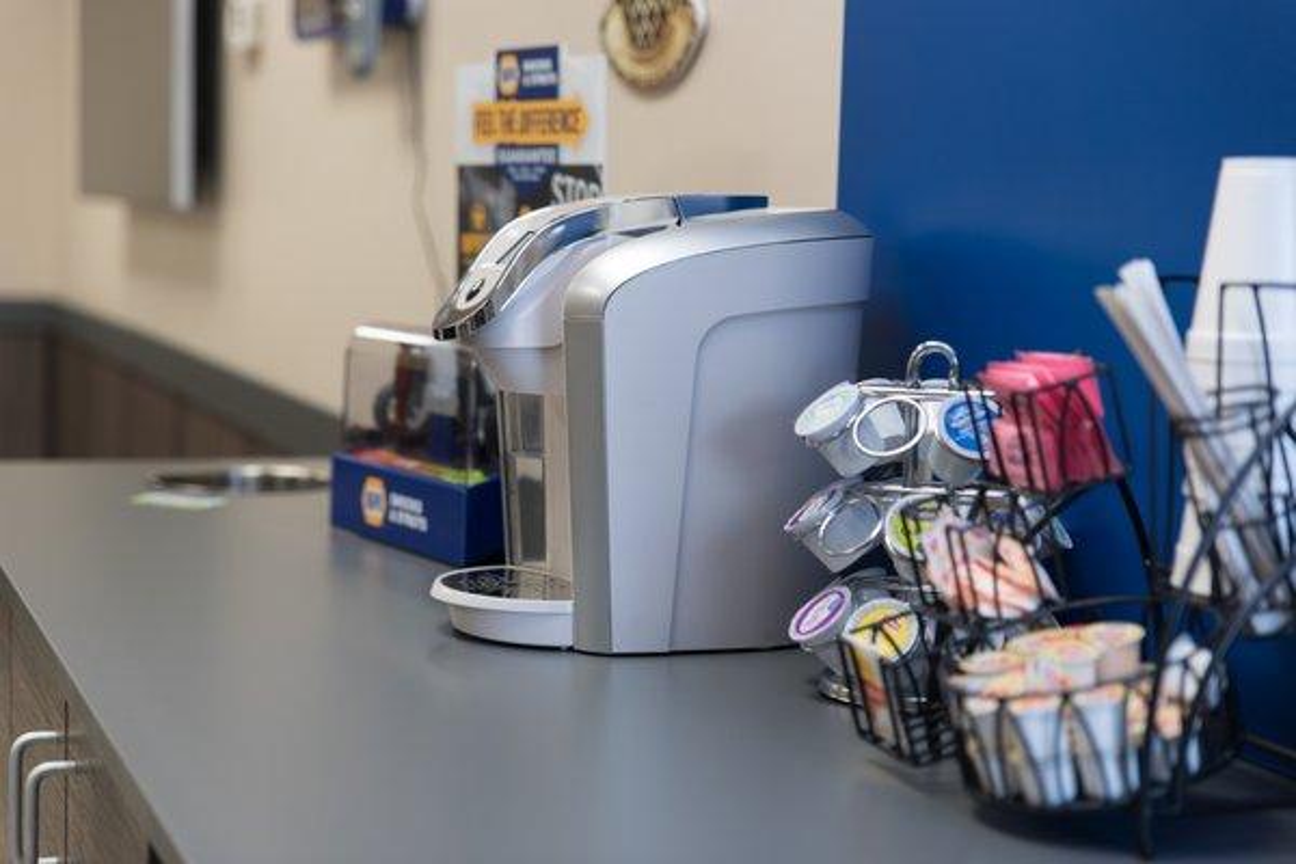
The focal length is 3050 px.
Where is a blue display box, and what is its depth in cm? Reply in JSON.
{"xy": [417, 510], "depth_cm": 261.7}
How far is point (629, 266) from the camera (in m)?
2.17
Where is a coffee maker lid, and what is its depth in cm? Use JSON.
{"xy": [554, 238], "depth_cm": 227.0}
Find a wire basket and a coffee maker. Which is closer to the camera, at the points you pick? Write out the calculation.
Wire basket: pixel (1094, 707), depth ≈ 174.2 cm
Coffee maker: pixel (653, 415), depth ≈ 219.1 cm
Comparison: 174.2 < 219.1
Closer: wire basket
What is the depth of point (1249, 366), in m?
1.80
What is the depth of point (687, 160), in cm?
275.8
